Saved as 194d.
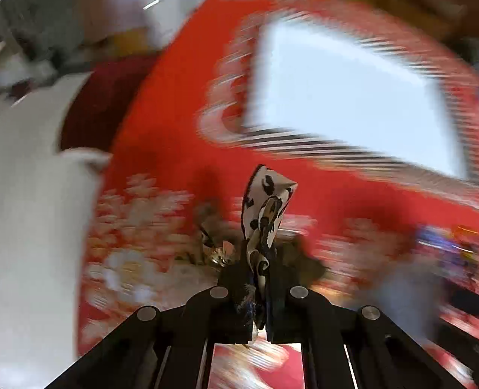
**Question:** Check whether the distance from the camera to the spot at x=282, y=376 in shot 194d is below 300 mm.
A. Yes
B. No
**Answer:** A

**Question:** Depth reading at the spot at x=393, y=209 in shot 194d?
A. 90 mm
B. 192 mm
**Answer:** B

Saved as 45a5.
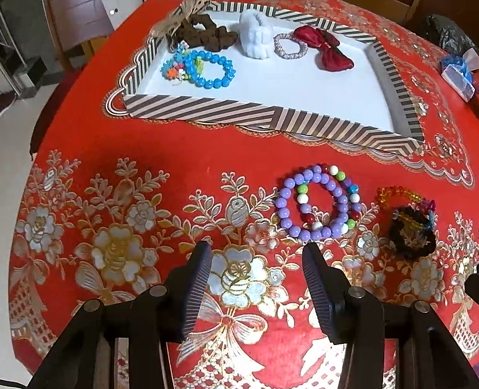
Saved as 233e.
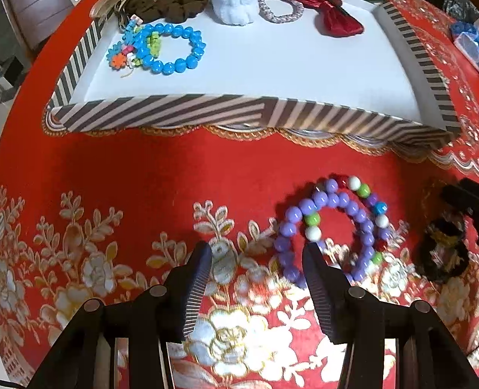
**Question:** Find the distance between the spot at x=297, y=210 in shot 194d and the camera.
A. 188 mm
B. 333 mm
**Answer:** A

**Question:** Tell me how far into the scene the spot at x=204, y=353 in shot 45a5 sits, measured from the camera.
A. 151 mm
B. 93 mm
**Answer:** A

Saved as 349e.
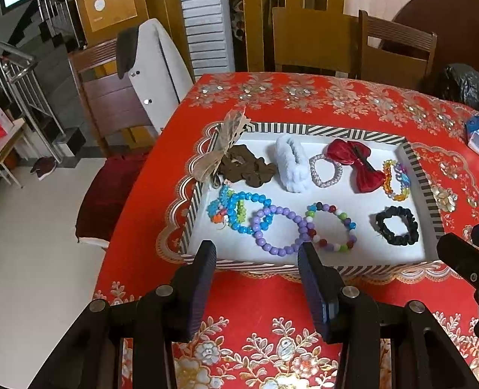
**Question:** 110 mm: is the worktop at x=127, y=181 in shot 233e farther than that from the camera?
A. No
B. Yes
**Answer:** B

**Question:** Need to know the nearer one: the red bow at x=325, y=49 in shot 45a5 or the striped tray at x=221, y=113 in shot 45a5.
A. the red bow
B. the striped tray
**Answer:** B

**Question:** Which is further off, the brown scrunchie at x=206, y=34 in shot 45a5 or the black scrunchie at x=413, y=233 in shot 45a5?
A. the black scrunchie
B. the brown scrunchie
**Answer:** B

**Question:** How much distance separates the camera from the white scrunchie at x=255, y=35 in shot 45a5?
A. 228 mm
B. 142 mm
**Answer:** A

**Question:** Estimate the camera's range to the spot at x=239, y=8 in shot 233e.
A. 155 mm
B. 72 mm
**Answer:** A

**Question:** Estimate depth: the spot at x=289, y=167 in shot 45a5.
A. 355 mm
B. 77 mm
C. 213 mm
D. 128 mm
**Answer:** C

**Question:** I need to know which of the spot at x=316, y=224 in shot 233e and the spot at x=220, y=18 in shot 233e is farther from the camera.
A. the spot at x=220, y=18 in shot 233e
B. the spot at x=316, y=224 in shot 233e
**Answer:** A

